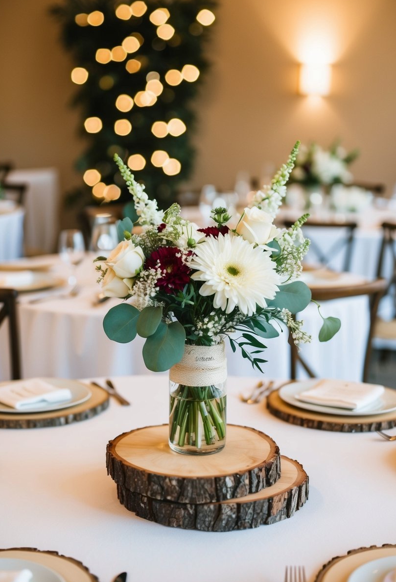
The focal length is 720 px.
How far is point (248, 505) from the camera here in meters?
1.09

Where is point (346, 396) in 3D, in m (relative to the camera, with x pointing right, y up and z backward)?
(0.33, -0.24, -1.61)

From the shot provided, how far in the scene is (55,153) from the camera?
351 inches

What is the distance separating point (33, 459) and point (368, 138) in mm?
7148

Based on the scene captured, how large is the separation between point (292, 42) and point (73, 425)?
721 cm

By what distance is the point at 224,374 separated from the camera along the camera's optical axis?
1205 mm

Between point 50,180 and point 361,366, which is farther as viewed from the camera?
point 50,180

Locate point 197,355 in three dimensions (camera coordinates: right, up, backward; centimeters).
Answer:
(0, -11, -118)

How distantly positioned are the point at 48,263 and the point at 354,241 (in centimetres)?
214

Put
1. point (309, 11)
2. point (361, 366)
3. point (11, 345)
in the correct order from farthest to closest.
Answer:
point (309, 11), point (361, 366), point (11, 345)

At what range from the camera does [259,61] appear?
8100 mm

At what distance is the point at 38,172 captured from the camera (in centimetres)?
835

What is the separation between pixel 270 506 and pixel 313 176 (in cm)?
444

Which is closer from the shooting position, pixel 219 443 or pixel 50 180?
pixel 219 443

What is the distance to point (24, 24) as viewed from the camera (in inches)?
338

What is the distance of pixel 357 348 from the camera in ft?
10.1

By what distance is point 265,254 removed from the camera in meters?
1.13

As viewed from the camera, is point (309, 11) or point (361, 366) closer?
point (361, 366)

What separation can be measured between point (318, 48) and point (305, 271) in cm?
530

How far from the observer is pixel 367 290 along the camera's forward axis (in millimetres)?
2497

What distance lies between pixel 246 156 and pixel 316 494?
24.3 feet

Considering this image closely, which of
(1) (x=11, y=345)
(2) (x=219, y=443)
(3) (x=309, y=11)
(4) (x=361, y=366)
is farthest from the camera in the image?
(3) (x=309, y=11)

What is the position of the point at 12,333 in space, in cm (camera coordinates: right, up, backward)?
(-61, -14, -236)
